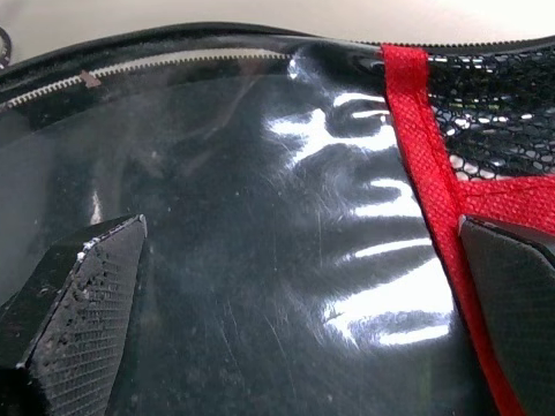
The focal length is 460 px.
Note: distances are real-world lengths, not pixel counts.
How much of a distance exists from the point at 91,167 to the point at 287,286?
59 mm

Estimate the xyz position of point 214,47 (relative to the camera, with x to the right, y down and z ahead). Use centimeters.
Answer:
(-1.8, -4.6, 12.7)

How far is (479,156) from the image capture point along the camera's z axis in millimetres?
110

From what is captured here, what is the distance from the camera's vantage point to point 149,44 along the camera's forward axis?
0.128m

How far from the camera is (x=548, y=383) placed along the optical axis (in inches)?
2.82

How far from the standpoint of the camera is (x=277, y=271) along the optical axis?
101 millimetres

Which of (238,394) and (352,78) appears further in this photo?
(352,78)

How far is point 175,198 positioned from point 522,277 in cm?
7.5

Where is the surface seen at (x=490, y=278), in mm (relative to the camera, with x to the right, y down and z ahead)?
(41, 13, 88)

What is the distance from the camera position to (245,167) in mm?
113

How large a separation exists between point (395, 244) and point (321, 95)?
0.044 m

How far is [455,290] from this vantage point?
100mm

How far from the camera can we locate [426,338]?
0.321ft

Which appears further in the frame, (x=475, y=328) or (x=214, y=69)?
(x=214, y=69)

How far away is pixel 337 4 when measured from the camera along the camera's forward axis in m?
0.170

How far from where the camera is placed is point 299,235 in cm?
10.5

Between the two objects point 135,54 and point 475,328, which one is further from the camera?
point 135,54

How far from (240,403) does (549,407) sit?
0.174 feet

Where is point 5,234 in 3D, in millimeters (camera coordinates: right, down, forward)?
(-65, 6, 106)

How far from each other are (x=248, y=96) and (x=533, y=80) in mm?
71
